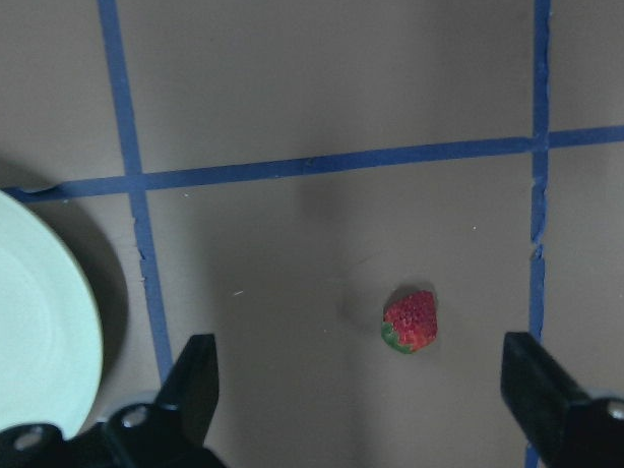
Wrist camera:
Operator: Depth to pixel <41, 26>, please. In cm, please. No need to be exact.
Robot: 25 centimetres
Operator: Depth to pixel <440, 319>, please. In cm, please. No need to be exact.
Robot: 30 centimetres
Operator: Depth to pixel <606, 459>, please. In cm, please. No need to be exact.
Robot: 8 centimetres
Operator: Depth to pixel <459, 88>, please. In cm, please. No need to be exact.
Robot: 27 centimetres
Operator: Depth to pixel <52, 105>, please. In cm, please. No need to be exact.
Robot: 26 centimetres
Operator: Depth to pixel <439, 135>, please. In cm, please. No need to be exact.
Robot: 27 centimetres
